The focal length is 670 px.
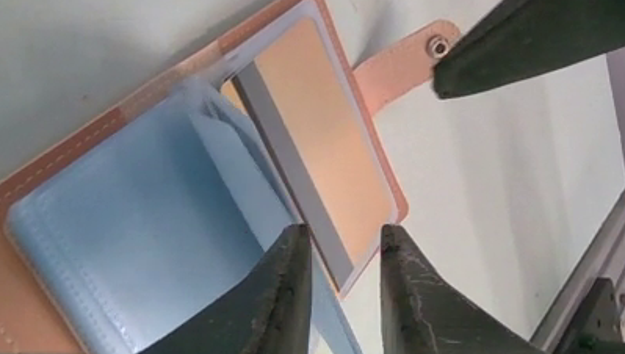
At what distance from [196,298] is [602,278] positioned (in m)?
0.393

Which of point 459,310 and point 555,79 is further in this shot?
point 555,79

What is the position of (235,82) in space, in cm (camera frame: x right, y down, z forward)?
(-2.3, -2.9, 20.4)

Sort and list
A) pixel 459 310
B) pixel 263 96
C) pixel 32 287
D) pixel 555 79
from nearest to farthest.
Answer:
pixel 459 310, pixel 32 287, pixel 263 96, pixel 555 79

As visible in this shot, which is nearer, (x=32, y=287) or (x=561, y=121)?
(x=32, y=287)

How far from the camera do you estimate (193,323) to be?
9.3 centimetres

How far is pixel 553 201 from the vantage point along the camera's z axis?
0.442 metres

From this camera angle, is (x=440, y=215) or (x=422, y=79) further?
(x=440, y=215)

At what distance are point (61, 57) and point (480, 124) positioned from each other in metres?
0.244

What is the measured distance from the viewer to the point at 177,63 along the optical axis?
198 millimetres

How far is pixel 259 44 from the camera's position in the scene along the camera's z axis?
0.699 ft

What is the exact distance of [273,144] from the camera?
214mm

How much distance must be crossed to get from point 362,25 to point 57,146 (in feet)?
0.485

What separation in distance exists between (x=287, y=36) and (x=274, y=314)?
144 mm

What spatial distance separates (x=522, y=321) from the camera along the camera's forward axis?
383 millimetres

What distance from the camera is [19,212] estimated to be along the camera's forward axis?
15.4 centimetres

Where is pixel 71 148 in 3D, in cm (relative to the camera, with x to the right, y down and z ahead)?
(-5.9, -0.7, 17.0)

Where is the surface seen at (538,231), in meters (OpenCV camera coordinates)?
(0.141, 0.034, 0.414)

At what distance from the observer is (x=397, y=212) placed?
280 mm

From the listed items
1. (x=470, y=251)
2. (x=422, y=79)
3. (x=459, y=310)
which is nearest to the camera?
(x=459, y=310)

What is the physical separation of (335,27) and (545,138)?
234mm

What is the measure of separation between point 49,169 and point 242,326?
94mm

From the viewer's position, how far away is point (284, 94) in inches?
8.66
